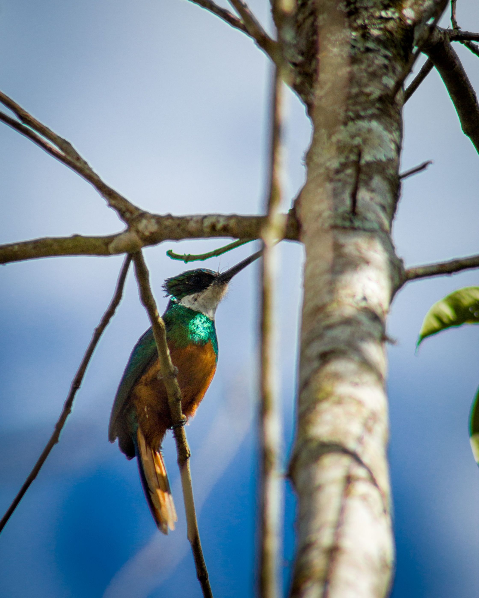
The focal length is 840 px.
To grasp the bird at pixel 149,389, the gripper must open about 6.7 centimetres.
